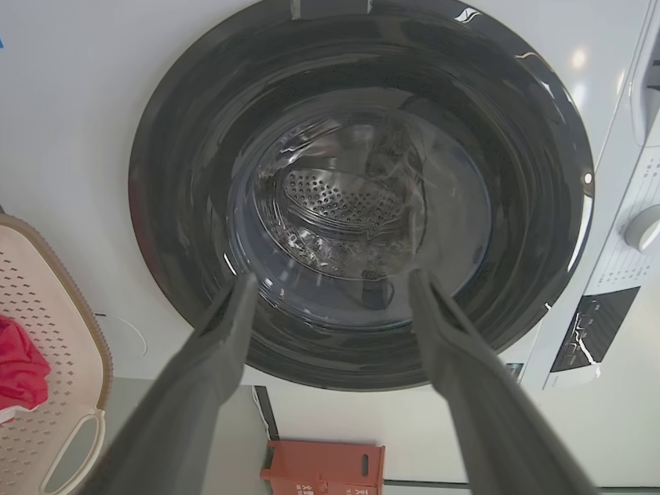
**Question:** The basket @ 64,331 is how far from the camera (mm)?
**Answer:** 548

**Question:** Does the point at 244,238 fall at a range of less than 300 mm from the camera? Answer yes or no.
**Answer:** no

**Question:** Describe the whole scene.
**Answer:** A white front-loading washing machine with a round, dark-rimmed door fills most of the view, and a perforated metal drum shows through the glass. A pale pink basket with red cloth in it is at the left, and a reddish box is near the bottom. Two blurry grey gripper fingers reach in from the bottom edge.

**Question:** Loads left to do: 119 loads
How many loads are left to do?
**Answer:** There are 119 loads left to do.

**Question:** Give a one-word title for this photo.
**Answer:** Laundry

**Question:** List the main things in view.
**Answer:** washing machine, basket, red cloth, reddish box, gripper fingers

